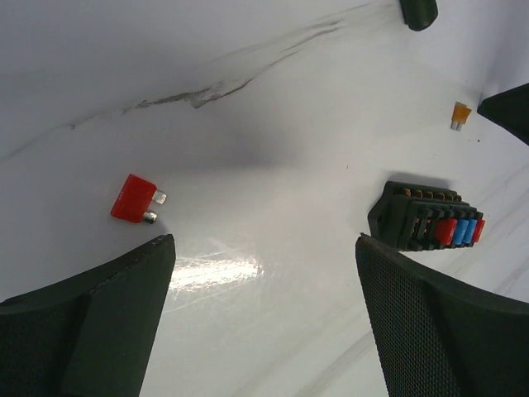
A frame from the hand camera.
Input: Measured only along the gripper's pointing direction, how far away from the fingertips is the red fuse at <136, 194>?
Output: 0.7 centimetres
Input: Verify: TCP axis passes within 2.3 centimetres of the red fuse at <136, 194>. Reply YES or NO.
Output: NO
